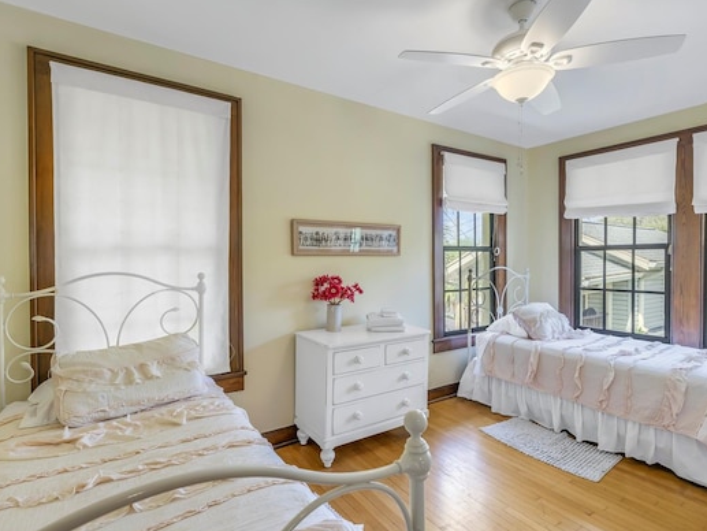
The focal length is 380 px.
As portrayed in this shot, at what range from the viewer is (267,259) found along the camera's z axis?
8.76 ft

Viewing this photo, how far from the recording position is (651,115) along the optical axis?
3.23m

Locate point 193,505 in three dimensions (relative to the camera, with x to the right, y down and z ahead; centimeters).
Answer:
(-43, 65, 103)

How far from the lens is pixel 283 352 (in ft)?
8.95

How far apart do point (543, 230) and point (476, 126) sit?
4.54 ft

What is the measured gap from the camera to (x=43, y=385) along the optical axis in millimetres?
1843

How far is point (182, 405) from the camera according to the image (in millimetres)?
1717

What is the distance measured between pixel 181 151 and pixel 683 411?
3.35 metres

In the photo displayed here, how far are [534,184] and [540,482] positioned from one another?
10.2 ft

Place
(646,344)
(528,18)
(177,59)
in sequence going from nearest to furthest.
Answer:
(528,18) → (177,59) → (646,344)

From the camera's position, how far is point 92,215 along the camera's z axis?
6.88 feet

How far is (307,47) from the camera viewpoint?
2304mm

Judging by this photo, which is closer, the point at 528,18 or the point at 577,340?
the point at 528,18

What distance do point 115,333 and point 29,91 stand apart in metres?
1.28

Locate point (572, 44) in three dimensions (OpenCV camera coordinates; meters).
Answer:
(1.24, -1.25, 2.16)

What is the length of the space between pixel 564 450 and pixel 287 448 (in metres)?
1.89

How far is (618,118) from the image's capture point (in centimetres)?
330

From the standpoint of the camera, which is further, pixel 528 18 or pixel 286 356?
pixel 286 356

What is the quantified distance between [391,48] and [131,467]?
2.37m

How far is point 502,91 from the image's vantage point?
1909mm

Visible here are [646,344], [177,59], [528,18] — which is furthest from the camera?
[646,344]

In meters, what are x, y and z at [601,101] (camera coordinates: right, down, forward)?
(1.93, -1.27, 2.95)

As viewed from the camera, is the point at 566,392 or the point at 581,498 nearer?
the point at 581,498
